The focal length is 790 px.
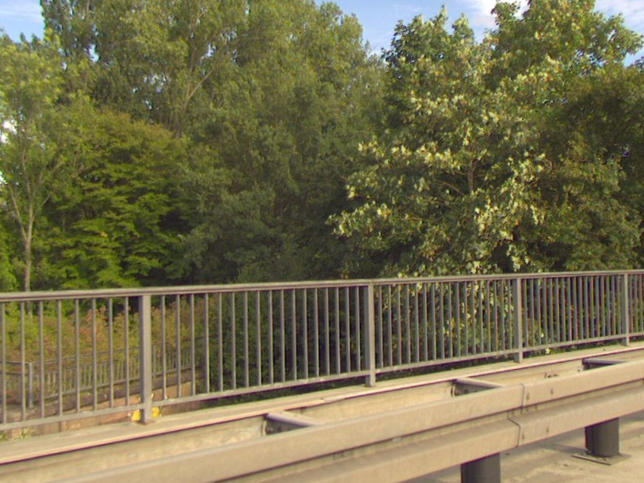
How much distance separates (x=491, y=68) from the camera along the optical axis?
19.9 m

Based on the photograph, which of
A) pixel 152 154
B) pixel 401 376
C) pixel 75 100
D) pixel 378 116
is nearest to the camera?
pixel 401 376

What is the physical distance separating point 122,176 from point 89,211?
199 inches

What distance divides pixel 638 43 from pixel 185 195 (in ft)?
68.6

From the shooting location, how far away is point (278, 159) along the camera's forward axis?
34822 millimetres

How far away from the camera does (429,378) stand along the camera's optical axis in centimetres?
1920

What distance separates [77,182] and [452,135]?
21.6 metres

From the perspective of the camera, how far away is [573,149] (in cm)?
1912

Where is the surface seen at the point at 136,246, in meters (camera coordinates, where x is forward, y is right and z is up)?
(36.58, -8.73, -0.25)

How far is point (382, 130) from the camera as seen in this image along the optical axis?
23915 mm

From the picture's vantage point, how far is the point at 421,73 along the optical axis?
81.0ft

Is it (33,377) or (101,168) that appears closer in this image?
(33,377)

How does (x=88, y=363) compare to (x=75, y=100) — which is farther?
(x=75, y=100)

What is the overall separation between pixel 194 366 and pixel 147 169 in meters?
13.5

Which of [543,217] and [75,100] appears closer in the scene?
[543,217]

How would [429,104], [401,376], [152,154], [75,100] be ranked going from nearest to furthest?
1. [429,104]
2. [401,376]
3. [75,100]
4. [152,154]

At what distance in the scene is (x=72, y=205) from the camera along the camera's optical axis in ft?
118

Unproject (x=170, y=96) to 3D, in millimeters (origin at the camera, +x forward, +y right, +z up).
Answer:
(55502, -10846, 9915)

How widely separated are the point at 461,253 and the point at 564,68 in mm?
6814

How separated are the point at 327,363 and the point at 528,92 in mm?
9874

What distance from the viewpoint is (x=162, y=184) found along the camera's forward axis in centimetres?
3668

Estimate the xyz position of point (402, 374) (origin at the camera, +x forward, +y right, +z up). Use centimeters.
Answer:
(1903, 186, -304)

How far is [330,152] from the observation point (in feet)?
116
